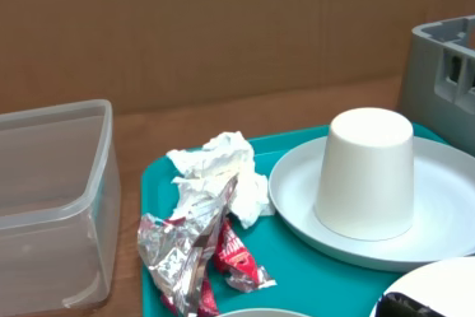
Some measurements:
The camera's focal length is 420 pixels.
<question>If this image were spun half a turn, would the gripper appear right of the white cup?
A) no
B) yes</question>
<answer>B</answer>
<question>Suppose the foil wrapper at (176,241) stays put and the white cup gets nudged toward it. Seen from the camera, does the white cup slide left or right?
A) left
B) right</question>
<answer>A</answer>
